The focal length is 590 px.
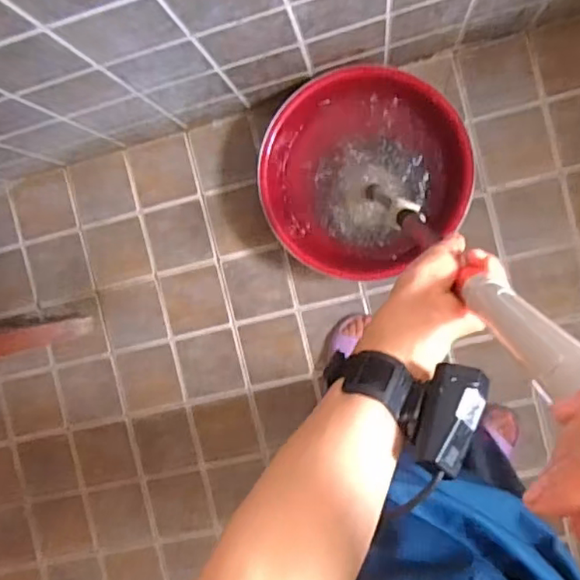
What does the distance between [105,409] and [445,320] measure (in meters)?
1.062

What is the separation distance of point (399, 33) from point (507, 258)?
48.3 centimetres

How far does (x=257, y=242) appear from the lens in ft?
4.216

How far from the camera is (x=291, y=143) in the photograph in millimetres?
1157

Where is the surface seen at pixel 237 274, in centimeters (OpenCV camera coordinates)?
(-11.4, -3.5, 127.6)

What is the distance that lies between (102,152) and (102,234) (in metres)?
0.175

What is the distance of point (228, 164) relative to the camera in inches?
49.43

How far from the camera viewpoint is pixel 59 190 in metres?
1.285

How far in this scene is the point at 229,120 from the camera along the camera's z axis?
1235mm

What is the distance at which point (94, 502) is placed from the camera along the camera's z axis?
1337 millimetres

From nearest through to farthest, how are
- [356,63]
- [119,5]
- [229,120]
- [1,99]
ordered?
[119,5], [1,99], [356,63], [229,120]

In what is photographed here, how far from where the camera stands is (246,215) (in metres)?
1.279

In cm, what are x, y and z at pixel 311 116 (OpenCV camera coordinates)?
(4.2, -33.9, 114.7)

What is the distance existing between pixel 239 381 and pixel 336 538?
0.969m

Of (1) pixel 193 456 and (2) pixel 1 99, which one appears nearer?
(2) pixel 1 99

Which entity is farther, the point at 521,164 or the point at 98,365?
the point at 98,365

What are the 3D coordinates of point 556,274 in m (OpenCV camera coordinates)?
(0.531, -0.030, 1.173)

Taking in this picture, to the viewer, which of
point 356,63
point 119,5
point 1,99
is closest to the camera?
point 119,5

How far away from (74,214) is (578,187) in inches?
41.77

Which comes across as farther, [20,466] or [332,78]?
[20,466]

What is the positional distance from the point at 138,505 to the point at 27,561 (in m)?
0.295

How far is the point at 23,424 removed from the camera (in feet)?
4.372

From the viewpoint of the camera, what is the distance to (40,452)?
133.2 centimetres
